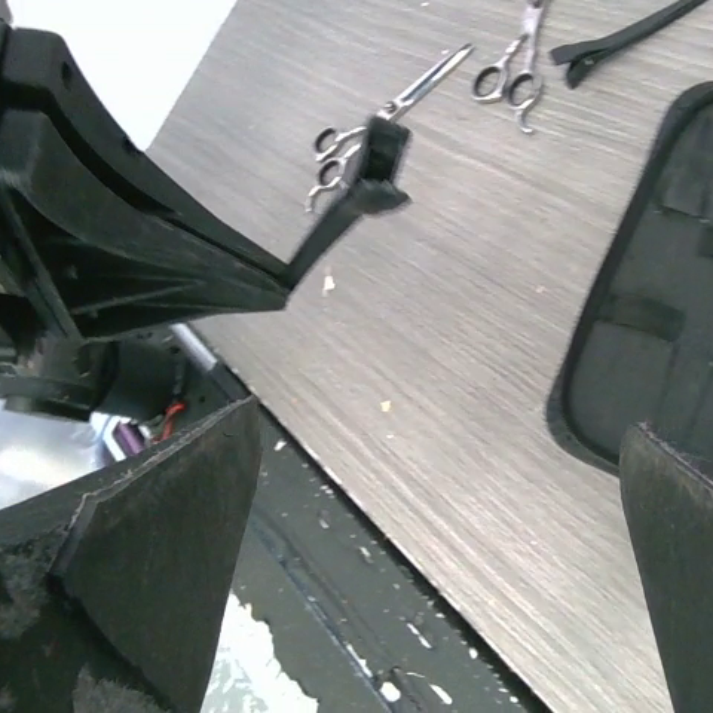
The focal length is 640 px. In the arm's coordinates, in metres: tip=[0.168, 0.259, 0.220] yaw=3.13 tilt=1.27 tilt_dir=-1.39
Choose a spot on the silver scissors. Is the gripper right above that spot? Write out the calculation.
Silver scissors: at (331, 141)
Spot straight below the gripper: (656, 510)
Error right in the image ~ -0.217 m
Error up in the image ~ 0.292 m
Image right, in the arm's axes = (cos(yaw), sin(yaw)) = (cos(3.13), sin(3.13)) = (-1.000, 0.012)
Image up, in the arm's axes = (-sin(yaw), cos(yaw)) = (-0.012, -1.000)
Move = error right * image right + error up * image up = -0.217 * (-1.000, 0.012) + 0.292 * (-0.012, -1.000) = (0.213, -0.295) m
Target = tip + move = (0.168, 0.259) + (0.213, -0.295) = (0.381, -0.036) m
Distance to move = sqrt(0.213**2 + (-0.295)**2) = 0.364 m
Lined up (within 0.02 m)? 0.364 >= 0.02, so no
